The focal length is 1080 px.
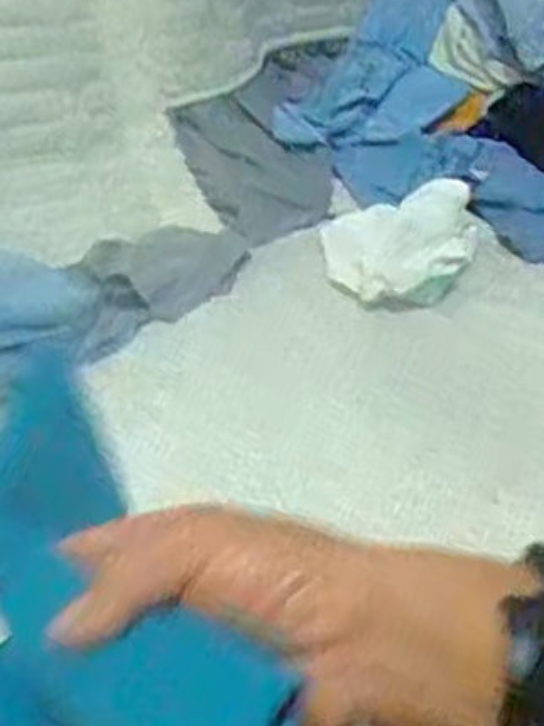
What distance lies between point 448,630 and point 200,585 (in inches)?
2.93

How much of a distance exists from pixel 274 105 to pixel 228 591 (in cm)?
73.8

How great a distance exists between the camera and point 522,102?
1.025m

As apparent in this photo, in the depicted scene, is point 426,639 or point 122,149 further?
point 122,149

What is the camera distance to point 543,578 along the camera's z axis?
32.3 centimetres

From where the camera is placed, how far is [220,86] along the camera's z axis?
3.060 feet

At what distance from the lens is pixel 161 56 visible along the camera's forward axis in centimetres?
92.0

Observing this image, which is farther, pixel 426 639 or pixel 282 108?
pixel 282 108

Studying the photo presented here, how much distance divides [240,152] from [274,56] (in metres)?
0.187

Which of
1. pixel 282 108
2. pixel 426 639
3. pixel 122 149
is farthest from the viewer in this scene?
pixel 282 108

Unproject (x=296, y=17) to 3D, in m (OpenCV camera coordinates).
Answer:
(0.026, -0.343, 1.082)

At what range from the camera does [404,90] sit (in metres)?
1.062

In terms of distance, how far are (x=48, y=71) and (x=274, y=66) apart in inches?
10.52

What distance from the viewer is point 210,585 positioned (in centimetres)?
32.2

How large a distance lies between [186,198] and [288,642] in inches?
25.56

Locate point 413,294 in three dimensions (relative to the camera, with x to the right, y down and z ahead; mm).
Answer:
(105, -51, 794)

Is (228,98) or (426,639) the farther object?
(228,98)

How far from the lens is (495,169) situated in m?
0.968

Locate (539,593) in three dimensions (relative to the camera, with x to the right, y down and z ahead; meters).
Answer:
(0.081, 0.070, 0.320)

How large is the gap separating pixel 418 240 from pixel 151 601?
1.823ft

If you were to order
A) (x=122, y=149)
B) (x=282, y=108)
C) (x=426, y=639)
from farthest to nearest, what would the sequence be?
(x=282, y=108)
(x=122, y=149)
(x=426, y=639)

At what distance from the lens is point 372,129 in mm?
1013

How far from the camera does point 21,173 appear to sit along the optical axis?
87.0 cm
